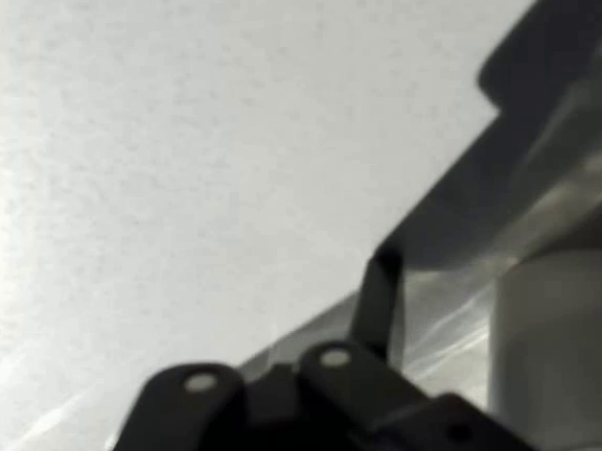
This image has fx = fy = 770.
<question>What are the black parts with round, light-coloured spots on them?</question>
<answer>They look like parts of your own gripper.</answer>
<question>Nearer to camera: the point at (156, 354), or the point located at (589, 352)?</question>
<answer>The point located at (589, 352) is the nearer one.</answer>
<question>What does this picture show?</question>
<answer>It shows a close, blurry view of a pale, faintly speckled surface, with black gripper parts at the bottom and a pale grey rounded object at the right edge.</answer>
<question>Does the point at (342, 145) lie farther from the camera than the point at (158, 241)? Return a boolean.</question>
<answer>false</answer>
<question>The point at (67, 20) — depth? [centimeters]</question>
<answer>Maybe 11.8 cm.</answer>
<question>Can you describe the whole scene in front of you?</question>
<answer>A pale, lightly speckled surface fills most of the view, and black gripper parts reach up from the bottom. A dark grey shape runs diagonally down from the top right, with shiny streaks beside it. A smooth, pale grey, rounded object is partly in view at the lower right, and much of the picture is out of focus.</answer>
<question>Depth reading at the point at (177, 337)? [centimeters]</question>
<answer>18.5 cm.</answer>
